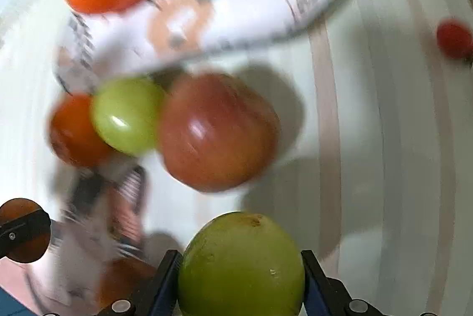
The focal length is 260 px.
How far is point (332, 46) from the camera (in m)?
0.14
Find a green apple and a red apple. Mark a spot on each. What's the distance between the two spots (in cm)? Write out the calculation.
Green apple: pixel (241, 280), depth ≈ 8.1 cm
Red apple: pixel (218, 130), depth ≈ 10.9 cm
Gap in the image plane ≈ 5.6 cm
Depth gap = 10.9 - 8.1 = 2.8 cm
Total distance = √(gap in the image plane² + depth gap²) = √(5.6² + 2.8²) = 6.3 cm
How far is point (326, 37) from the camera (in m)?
0.14
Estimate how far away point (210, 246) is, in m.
0.09
